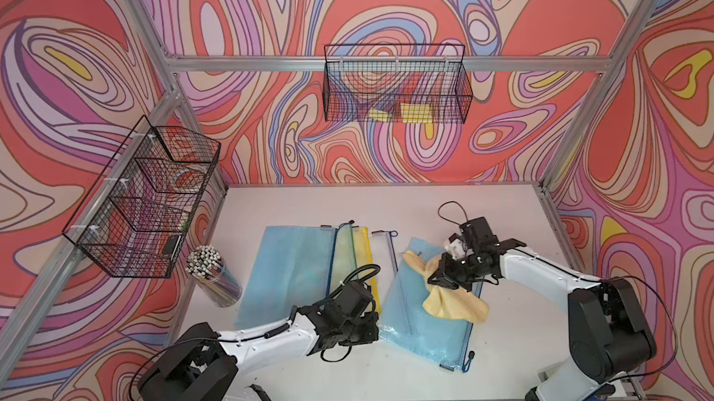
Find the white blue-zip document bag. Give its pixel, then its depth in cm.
(385, 244), 106.8 cm
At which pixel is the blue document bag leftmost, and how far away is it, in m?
(290, 269), 1.013 m
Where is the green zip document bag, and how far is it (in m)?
(344, 262), 1.012 m
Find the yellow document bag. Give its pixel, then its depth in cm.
(362, 246), 105.2 cm
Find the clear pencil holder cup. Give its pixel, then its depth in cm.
(206, 265), 80.9 cm
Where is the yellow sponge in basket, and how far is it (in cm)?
(418, 110), 93.0 cm
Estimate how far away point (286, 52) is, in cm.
91.5
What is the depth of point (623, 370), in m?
0.471
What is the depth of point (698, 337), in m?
0.694
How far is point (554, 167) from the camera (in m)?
1.194
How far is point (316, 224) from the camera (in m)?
1.105
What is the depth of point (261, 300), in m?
0.963
